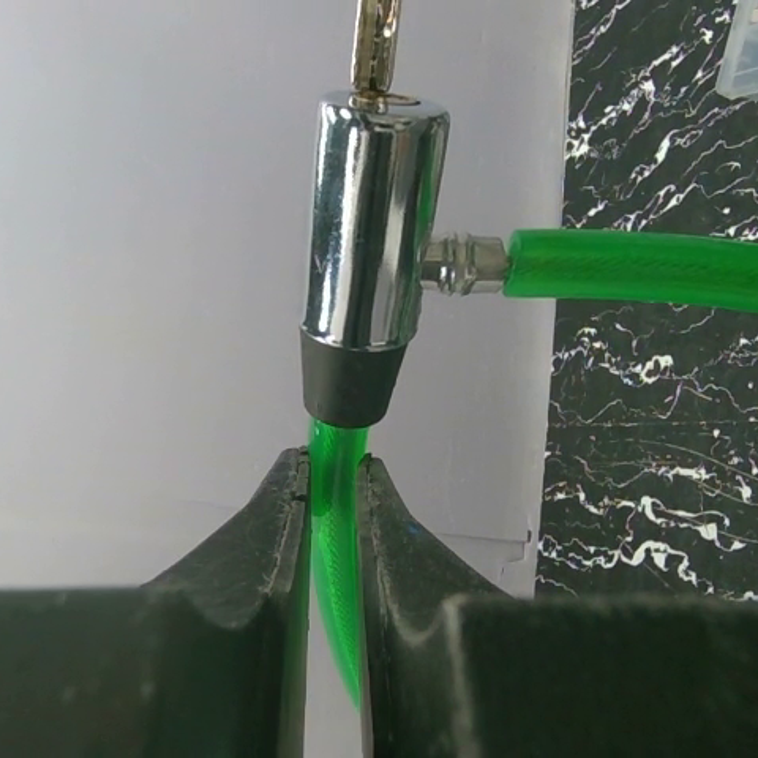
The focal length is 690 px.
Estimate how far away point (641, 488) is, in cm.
63.2
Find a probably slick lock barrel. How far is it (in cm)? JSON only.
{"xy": [381, 130], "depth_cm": 10.0}
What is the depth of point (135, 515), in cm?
70.1
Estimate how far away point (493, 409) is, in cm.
81.2
